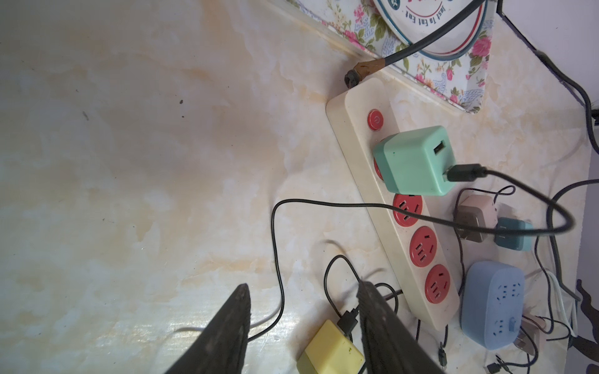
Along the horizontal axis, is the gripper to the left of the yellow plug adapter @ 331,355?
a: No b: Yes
b
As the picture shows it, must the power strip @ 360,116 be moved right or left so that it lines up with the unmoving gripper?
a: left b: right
a
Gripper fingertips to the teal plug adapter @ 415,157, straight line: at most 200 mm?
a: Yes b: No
a
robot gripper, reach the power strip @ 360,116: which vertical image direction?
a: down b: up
b
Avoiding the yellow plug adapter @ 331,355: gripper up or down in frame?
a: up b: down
a
